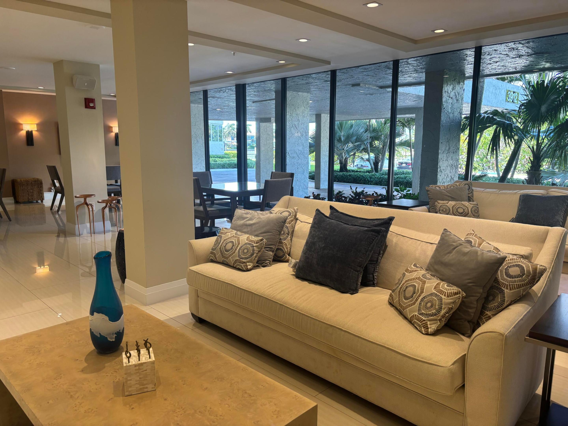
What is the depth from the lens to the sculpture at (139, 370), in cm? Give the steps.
Opposite edges: (136, 340), (139, 393)
Physical span across the line of sight ≈ 20.5 cm
Span in pixels = √((139 - 136)² + (393 - 340)²) = 53 px
Focal length ≈ 430 px
Distance = focal length · physical span / span in pixels = 430 · 20.5 / 53 = 166.3 cm
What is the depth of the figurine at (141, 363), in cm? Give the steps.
Opposite edges: (136, 340), (139, 393)
Physical span across the line of sight ≈ 20.6 cm
Span in pixels = √((139 - 136)² + (393 - 340)²) = 53 px
Distance = focal length · physical span / span in pixels = 430 · 20.6 / 53 = 167.1 cm
